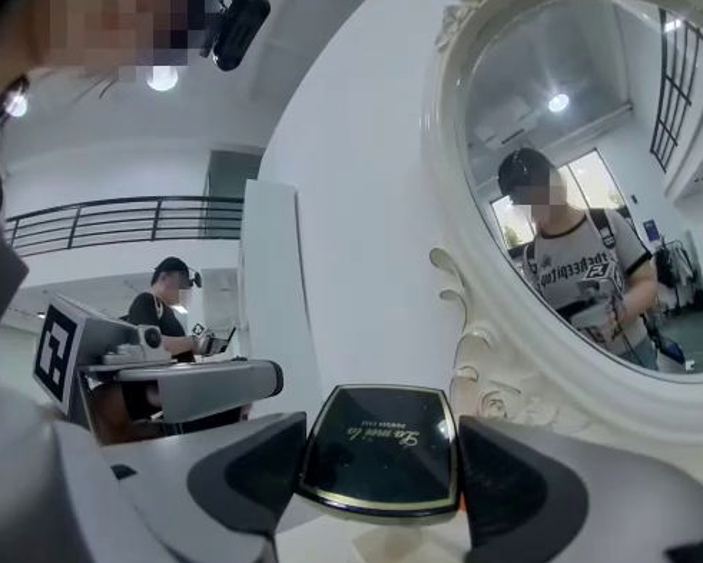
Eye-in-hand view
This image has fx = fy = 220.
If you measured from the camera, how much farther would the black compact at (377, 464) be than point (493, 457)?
About 22 mm.
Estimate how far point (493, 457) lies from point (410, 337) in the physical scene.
About 312 mm.
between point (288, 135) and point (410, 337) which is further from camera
Point (288, 135).
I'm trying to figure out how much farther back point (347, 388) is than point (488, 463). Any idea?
About 54 mm.
